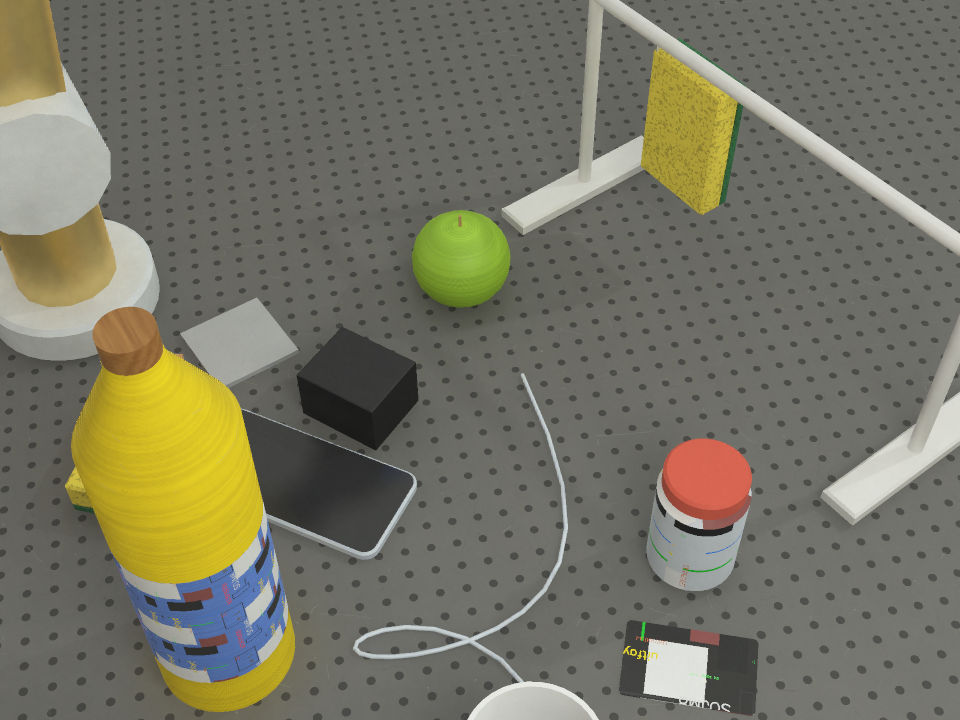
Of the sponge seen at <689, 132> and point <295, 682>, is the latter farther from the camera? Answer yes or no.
no
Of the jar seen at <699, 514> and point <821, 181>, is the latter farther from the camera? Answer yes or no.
yes
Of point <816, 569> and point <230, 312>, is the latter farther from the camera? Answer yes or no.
yes
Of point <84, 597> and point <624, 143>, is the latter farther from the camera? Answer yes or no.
yes
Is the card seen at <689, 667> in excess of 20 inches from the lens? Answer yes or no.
yes
